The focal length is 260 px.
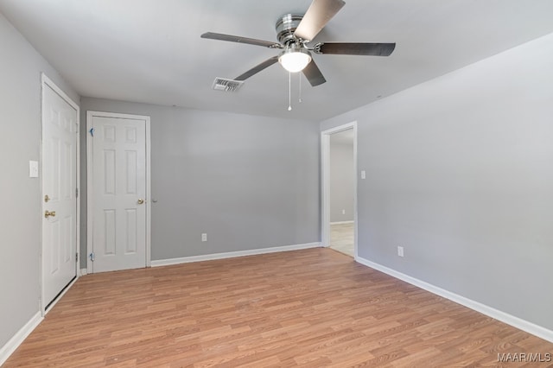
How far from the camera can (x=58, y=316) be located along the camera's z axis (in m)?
2.31

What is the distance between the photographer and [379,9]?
1672mm

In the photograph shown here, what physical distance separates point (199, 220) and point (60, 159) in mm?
1841

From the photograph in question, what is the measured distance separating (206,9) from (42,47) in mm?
1571

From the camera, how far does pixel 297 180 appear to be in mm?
4648

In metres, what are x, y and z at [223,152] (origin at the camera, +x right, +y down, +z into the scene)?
(-0.84, -0.50, 4.12)

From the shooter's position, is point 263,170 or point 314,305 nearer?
point 314,305

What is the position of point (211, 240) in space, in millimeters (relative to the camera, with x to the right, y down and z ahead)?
(-1006, 873, 4031)

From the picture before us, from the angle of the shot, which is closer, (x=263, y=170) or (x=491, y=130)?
(x=491, y=130)

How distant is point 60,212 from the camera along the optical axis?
2.71 metres

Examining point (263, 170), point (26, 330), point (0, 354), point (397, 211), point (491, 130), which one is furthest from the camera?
point (263, 170)

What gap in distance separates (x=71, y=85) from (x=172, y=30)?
74.6 inches

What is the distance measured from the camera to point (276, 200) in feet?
14.8

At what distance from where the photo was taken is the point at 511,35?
2006mm

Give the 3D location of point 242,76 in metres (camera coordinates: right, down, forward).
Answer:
(-0.27, -0.87, 2.10)

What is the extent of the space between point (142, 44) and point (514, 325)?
12.5 ft

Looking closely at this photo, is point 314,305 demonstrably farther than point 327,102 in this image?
No

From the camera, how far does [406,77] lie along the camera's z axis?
2.78 m

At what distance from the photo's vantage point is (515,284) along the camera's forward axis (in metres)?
2.20

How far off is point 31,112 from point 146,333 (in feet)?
6.57

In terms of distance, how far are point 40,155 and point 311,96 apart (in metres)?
2.86

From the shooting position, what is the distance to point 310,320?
225 centimetres

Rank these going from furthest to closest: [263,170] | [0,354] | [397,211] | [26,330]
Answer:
[263,170] > [397,211] > [26,330] > [0,354]
